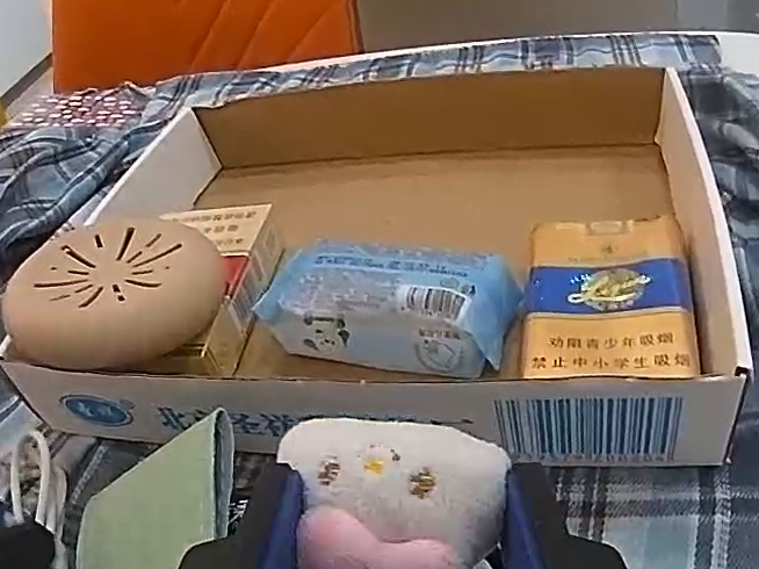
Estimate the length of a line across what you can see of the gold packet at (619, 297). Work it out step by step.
Physical size ≈ 5.3 cm
Edge pixels: (525, 297), (691, 297)
Apparent size = 691 − 525 = 166 px
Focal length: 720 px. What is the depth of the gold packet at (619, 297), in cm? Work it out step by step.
Distance = focal length × physical size / apparent size = 720 × 5.3 / 166 = 23.0 cm
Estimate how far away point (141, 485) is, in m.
0.19
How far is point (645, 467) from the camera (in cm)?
19.0
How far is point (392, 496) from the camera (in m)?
0.11
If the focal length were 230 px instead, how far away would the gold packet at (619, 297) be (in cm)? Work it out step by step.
Distance = focal length × physical size / apparent size = 230 × 5.3 / 166 = 7.3 cm
